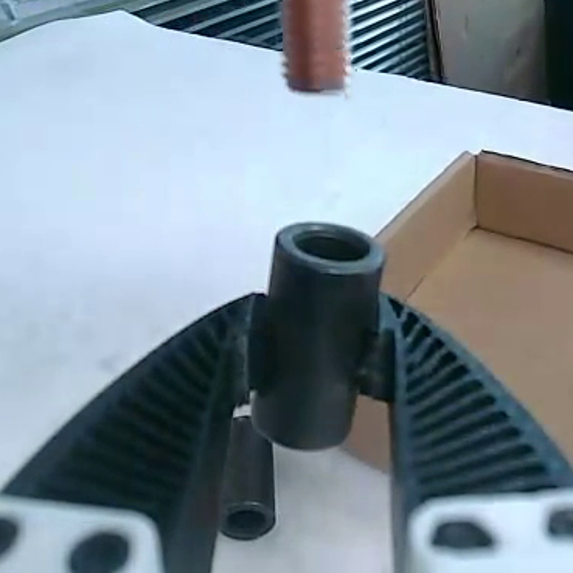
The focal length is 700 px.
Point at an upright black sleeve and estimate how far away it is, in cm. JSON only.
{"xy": [320, 325], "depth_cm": 11.4}
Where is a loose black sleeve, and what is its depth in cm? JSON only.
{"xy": [246, 497], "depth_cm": 20.5}
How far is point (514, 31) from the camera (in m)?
1.389
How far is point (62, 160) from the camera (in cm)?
42.4
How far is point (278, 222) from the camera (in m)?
0.358
